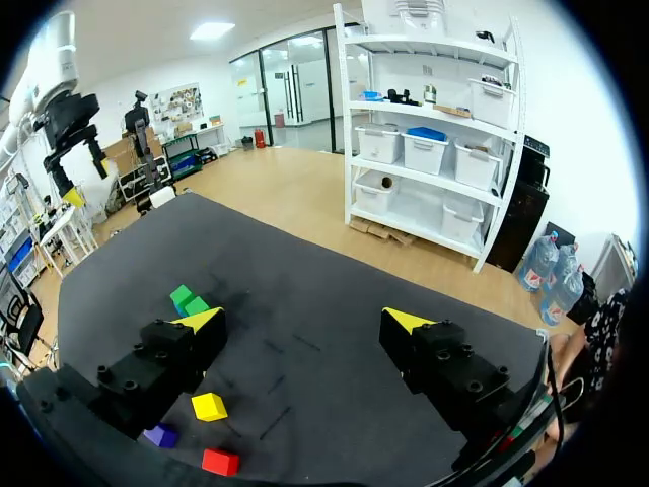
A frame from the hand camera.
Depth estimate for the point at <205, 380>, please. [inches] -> Its depth is about 8.6 inches.
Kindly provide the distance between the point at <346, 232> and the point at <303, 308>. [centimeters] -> ~136.5 centimeters
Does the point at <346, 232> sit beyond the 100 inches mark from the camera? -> nope
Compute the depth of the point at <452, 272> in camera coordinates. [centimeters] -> Its depth is about 119.5 centimeters.
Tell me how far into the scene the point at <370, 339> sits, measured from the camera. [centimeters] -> Estimated at 26.4 centimeters.
